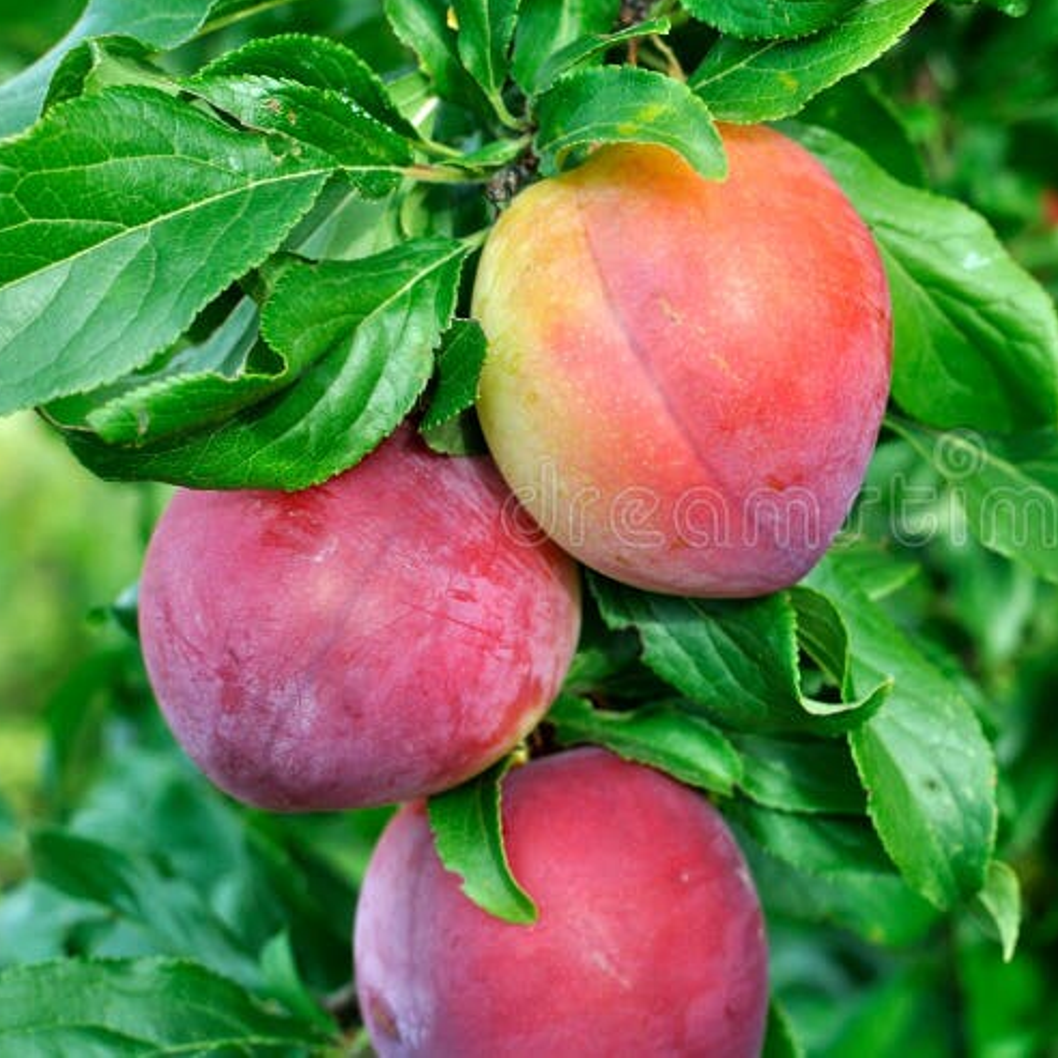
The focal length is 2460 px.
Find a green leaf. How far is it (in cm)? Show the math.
Position in the image: (299, 381)
Opposite edges: (97, 472), (459, 282)
Apparent size = √((459 − 97)² + (472 − 282)²) = 409 px
Actual size ≈ 4.7 cm
Depth = focal length × actual size ÷ apparent size = 2460 × 4.7 ÷ 409 = 28.3 cm
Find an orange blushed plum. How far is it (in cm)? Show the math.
Position in the image: (684, 364)
Opposite edges: (672, 153), (706, 596)
Apparent size = √((706 − 672)² + (596 − 153)²) = 444 px
Actual size ≈ 5.2 cm
Depth = focal length × actual size ÷ apparent size = 2460 × 5.2 ÷ 444 = 28.8 cm
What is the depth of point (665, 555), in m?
0.296
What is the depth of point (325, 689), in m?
0.291
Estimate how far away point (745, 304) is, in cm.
28.8
